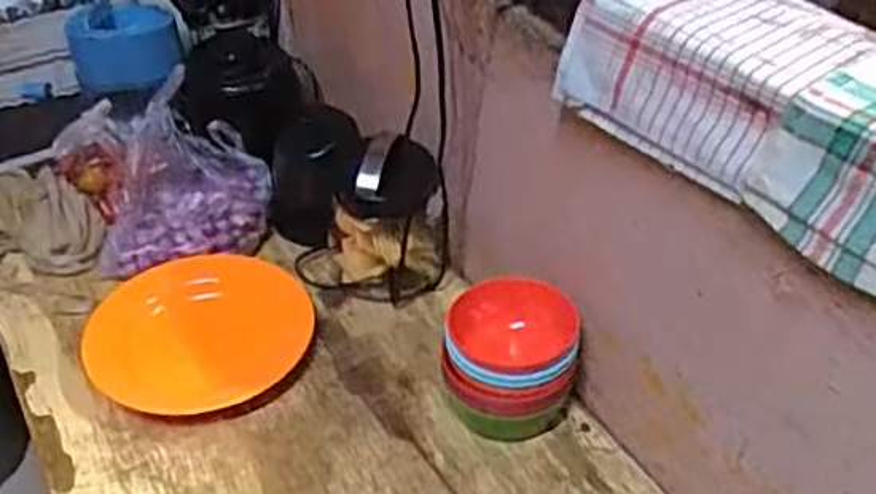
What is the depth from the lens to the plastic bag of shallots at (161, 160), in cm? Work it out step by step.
Edge pixels: (176, 66), (248, 251)
True span across the line of sight ≈ 21.3 cm
Span in the image = sqrt((248 - 176)^2 + (251 - 66)^2) = 199 px
Focal length ≈ 920 px
Depth = focal length * true span / span in the image = 920 * 21.3 / 199 = 98.5 cm
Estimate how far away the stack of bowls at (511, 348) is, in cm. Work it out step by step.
Edge pixels: (511, 276), (511, 441)
True span across the line of sight ≈ 14.5 cm
Span in the image = 441 - 276 = 165 px
Depth = focal length * true span / span in the image = 920 * 14.5 / 165 = 80.8 cm
